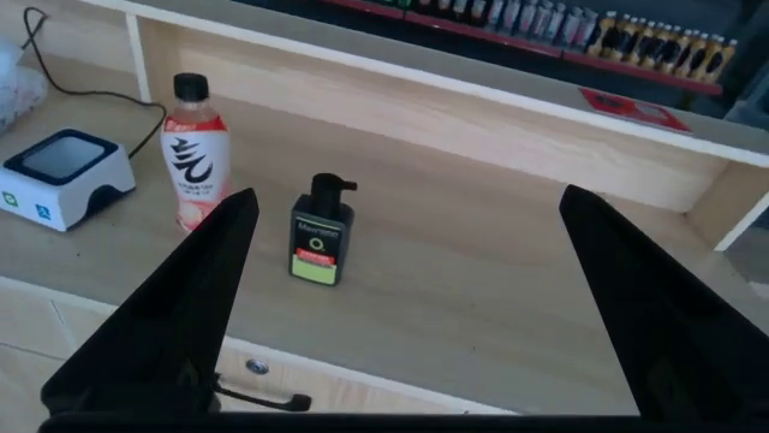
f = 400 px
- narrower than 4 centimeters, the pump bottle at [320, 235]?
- no
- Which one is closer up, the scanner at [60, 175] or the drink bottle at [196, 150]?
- the drink bottle
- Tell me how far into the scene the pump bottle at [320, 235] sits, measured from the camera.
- 42.3 centimeters
